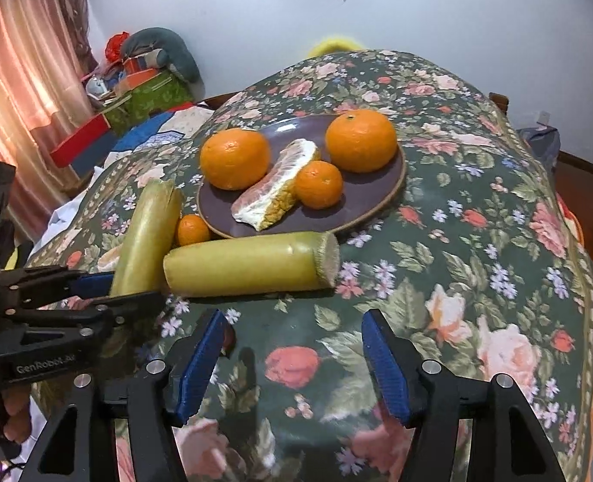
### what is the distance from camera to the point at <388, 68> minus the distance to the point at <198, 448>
14.3 inches.

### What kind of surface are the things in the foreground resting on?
They are on a table covered with a dark green cloth printed with flowers.

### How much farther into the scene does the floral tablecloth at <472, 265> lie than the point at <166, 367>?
3.3 inches.

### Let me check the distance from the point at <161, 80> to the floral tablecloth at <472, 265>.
68.4 inches.

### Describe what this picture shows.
Black gripper jaws with blue pads reach over a table with a flowered cloth, where orange citrus fruits and a pale-rinded wedge of fruit sit on a dark plate beside two thick green-yellow stalk pieces and another small orange fruit.

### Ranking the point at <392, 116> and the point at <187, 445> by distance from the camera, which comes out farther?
The point at <392, 116>.

